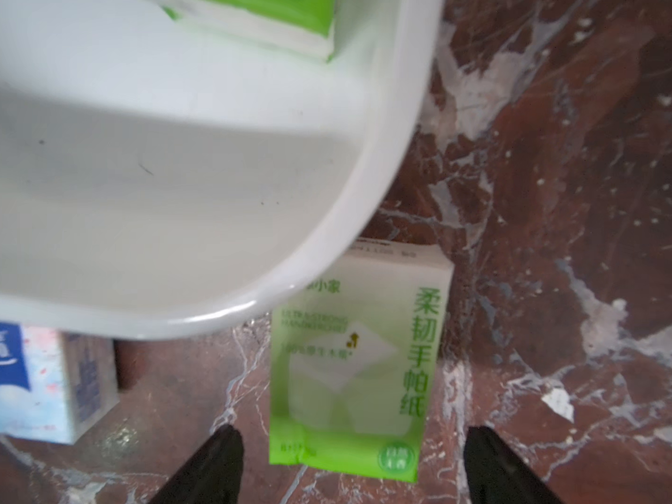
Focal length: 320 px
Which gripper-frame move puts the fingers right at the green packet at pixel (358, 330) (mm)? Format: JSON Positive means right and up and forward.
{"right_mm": 1, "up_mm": 27, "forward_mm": 13}
